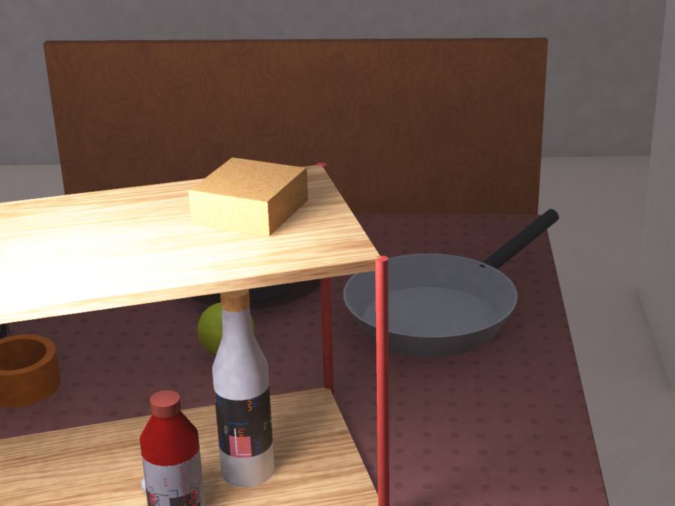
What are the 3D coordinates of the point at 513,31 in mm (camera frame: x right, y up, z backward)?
(661, 830, -4324)

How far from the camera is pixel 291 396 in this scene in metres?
1.429

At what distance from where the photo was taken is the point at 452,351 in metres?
1.519

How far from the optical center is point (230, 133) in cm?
208.0

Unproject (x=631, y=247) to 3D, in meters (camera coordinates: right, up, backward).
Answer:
(0.976, 0.020, -3.829)

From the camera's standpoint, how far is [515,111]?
6.648ft

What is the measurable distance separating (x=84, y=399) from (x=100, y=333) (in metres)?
0.164

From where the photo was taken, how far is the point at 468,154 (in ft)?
6.788

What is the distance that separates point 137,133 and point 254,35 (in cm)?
234.0

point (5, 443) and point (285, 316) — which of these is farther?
point (285, 316)

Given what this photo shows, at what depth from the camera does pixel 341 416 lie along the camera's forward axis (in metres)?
1.388

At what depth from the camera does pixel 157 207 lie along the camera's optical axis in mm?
1217

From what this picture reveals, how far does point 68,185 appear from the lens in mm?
2149

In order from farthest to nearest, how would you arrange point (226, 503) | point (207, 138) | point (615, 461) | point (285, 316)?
point (615, 461)
point (207, 138)
point (285, 316)
point (226, 503)

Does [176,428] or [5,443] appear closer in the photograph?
[176,428]

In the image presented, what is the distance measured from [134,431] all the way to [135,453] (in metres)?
0.045

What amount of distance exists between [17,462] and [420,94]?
3.320 feet

